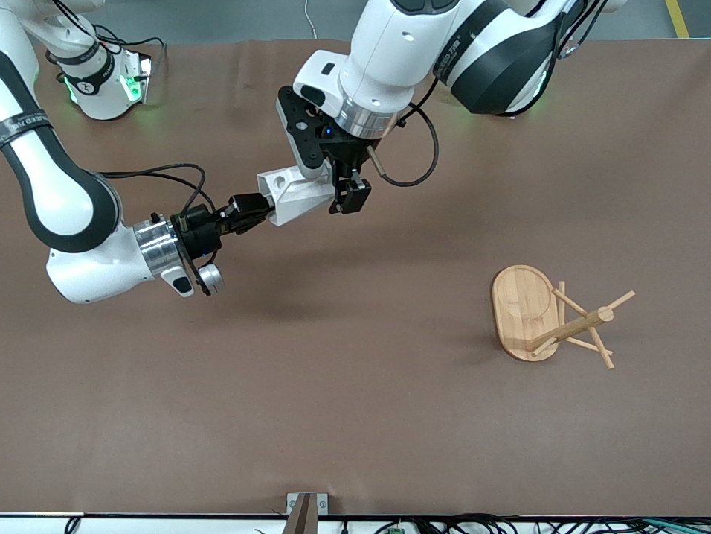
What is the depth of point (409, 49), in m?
0.454
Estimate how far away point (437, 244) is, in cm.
115.9
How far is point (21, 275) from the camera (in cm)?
115.4
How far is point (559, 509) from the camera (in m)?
0.955
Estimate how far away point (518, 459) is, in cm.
98.7
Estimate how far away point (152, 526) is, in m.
0.966
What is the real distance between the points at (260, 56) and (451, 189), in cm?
64.3
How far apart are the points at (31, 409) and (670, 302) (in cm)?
143.6
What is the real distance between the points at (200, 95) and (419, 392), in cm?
95.5
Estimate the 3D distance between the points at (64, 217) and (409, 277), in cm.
77.5
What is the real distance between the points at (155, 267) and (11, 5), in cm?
68.8
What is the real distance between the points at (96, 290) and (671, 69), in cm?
157.0
